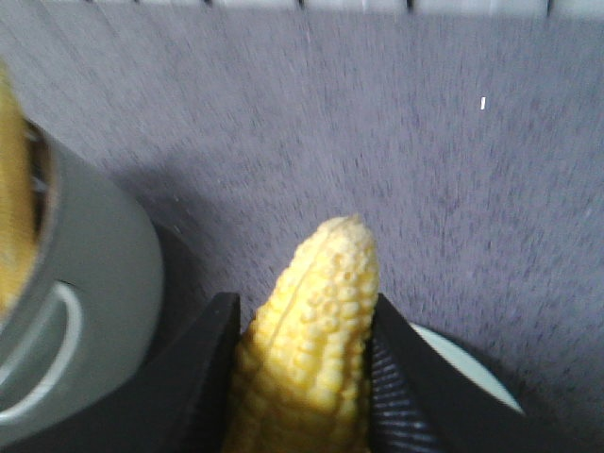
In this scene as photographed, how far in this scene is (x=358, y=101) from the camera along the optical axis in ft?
1.35

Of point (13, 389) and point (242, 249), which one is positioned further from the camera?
point (242, 249)

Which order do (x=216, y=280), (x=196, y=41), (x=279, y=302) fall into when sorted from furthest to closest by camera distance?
(x=196, y=41)
(x=216, y=280)
(x=279, y=302)

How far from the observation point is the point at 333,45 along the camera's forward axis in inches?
17.94

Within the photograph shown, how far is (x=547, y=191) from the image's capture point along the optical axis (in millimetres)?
323

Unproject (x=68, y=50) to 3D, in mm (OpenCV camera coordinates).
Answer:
(-289, -200, 580)

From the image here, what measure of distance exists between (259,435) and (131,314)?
255mm

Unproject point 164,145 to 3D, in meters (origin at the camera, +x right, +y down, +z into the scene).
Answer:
(-0.132, -0.064, 0.450)

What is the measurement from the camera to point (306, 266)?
0.339 ft

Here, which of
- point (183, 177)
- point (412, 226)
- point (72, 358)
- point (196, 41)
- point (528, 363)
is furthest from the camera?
point (196, 41)

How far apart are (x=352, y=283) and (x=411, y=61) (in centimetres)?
36.2

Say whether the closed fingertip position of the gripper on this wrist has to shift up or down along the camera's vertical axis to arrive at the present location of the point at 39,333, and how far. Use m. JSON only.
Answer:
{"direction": "down", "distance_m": 0.031}

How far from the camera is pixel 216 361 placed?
9.4cm

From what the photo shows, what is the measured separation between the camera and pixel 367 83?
1.373 feet

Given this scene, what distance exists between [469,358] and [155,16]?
0.52 m

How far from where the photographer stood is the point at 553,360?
26.6cm

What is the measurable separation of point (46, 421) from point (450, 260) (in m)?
0.25

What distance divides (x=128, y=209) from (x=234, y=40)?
0.25 meters

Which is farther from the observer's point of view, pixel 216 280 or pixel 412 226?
pixel 216 280

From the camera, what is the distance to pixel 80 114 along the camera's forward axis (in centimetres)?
50.9

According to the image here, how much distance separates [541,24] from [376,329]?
0.40m

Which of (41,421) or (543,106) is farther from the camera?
(543,106)

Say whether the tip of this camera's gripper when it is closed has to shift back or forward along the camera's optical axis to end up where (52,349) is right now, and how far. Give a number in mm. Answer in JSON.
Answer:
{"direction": "forward", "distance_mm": 122}

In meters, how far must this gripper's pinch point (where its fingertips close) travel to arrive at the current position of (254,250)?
0.25

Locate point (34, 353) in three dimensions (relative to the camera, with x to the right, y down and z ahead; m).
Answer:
(-0.133, 0.071, 0.234)

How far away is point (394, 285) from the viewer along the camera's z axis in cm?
31.5

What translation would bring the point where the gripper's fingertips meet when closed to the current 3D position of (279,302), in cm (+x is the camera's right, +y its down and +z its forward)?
(-0.5, -1.0, -1.5)
